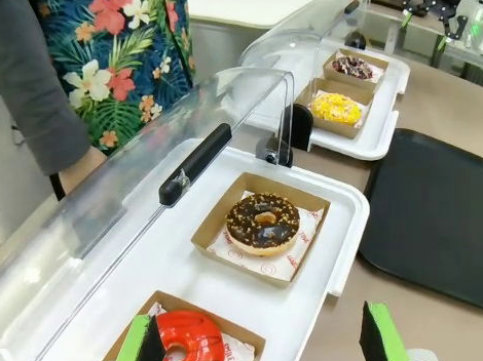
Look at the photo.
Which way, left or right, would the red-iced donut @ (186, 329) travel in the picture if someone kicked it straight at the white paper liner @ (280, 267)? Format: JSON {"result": "right"}
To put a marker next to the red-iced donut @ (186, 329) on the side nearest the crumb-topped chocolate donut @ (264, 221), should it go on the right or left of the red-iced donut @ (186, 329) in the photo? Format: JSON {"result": "right"}
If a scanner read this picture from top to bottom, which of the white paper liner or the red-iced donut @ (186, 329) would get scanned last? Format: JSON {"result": "the red-iced donut"}
